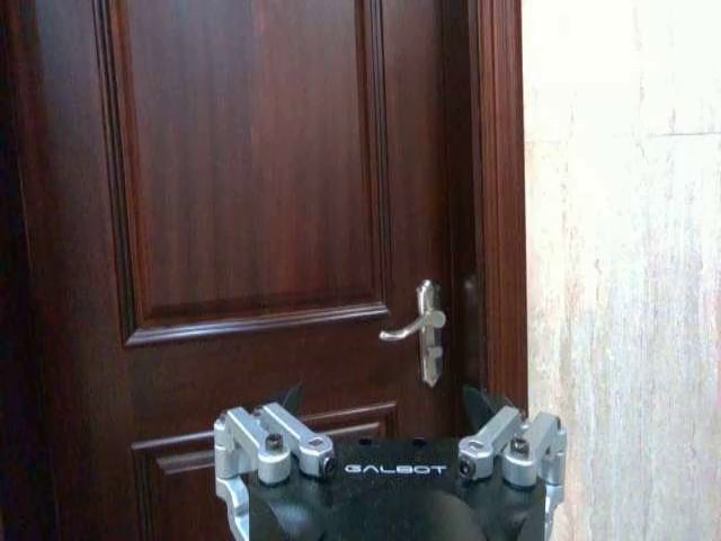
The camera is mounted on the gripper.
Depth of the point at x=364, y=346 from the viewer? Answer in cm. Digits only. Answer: 64.7
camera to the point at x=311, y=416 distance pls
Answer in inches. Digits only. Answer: 25.0
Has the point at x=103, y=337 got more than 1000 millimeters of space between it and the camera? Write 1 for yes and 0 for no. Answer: 0
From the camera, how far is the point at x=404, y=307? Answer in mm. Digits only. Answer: 661
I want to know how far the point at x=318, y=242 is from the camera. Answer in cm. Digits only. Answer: 63.1
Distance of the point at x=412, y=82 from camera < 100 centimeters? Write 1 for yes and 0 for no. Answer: 1
